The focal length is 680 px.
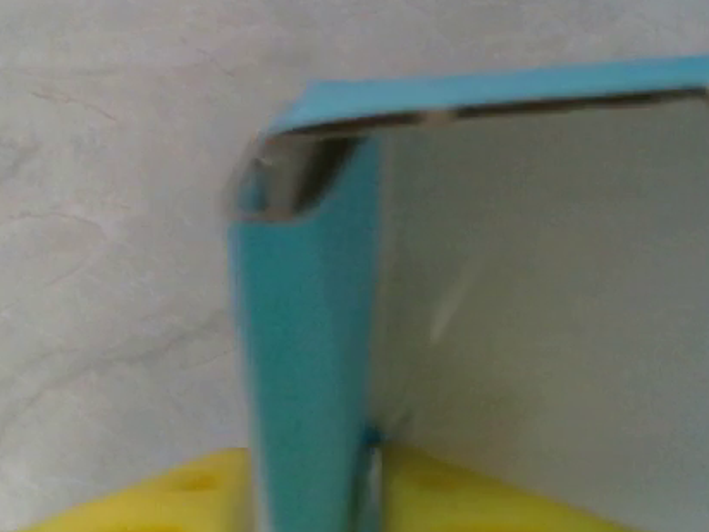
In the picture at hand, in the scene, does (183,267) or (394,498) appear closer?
(394,498)

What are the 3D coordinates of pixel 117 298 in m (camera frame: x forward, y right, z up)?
(0.311, -0.111, -0.015)

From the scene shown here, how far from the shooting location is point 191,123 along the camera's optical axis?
0.322m

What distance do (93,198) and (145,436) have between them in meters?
0.115

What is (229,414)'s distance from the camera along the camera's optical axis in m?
0.298

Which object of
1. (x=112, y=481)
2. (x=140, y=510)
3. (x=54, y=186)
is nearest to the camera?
(x=140, y=510)

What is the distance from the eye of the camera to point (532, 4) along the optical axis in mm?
315

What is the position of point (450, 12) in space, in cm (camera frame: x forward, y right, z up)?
(31.8, 4.5, 12.0)

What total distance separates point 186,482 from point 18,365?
0.883 ft

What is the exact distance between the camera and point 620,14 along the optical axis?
31.1 centimetres

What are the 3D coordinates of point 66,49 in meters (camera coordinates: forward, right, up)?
(0.335, -0.149, 0.112)

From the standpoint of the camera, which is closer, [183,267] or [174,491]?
[174,491]

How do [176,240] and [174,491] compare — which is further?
[176,240]

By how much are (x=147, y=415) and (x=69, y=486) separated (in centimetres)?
4.7

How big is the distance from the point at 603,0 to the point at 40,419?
0.324 meters

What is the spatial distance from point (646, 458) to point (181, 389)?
194mm

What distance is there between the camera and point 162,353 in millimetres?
305

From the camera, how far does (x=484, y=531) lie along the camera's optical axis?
0.074 meters

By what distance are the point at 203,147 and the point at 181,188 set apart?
2.3cm

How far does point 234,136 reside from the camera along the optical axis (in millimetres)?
318

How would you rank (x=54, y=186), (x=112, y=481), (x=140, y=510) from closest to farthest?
1. (x=140, y=510)
2. (x=112, y=481)
3. (x=54, y=186)

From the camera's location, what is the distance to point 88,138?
12.81 inches

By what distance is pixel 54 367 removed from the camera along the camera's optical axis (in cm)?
30.9
